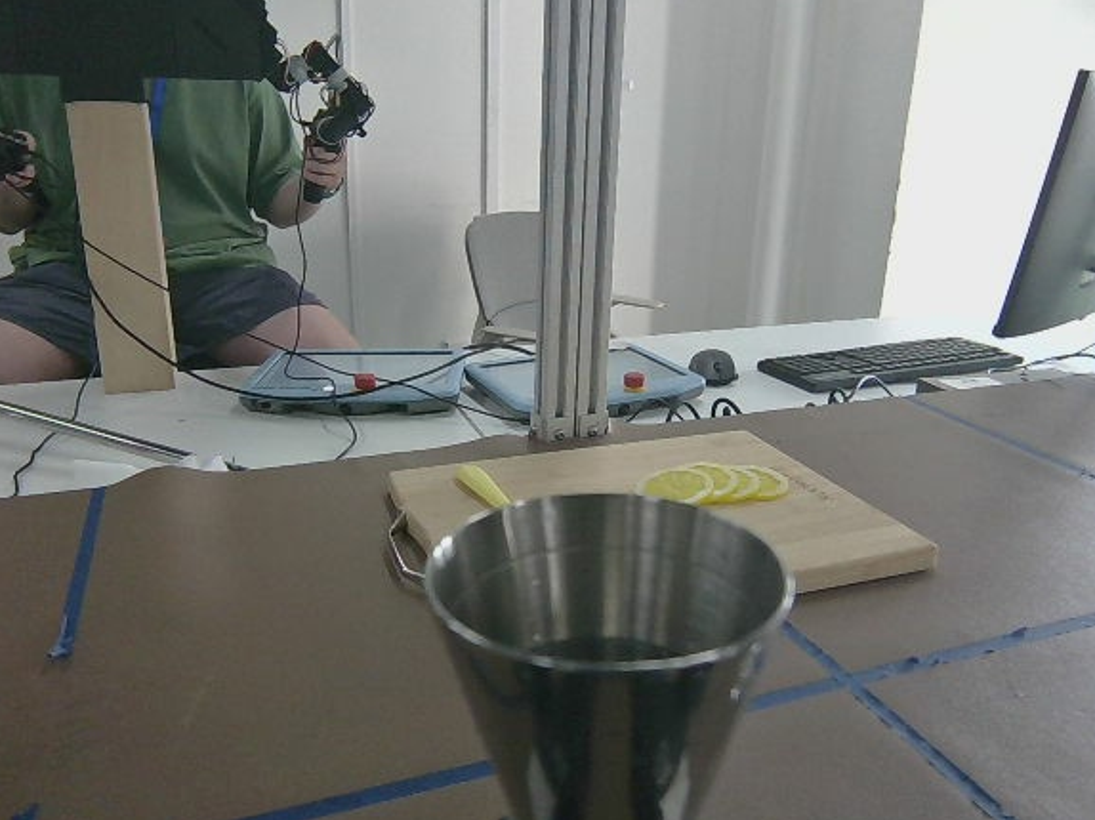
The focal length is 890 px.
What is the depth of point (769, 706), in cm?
46.0
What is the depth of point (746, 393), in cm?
132.3
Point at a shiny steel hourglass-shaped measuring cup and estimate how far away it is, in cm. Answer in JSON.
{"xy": [599, 674], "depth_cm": 17.2}
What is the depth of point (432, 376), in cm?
126.3
